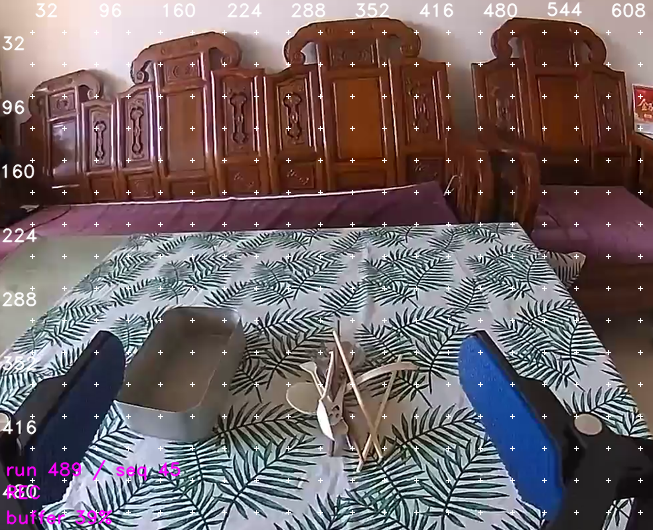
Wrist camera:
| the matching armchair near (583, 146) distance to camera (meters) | 1.34 |
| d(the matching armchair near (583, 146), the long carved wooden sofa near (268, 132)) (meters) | 1.25 |
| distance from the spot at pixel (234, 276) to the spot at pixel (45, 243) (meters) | 0.68 |
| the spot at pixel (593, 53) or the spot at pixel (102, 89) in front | spot at pixel (593, 53) |
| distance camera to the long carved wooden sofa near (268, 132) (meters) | 1.52 |
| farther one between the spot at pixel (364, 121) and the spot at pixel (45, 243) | spot at pixel (364, 121) |
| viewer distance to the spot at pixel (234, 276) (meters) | 0.78 |
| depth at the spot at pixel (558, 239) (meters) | 0.97 |
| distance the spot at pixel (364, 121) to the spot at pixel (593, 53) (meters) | 1.01 |
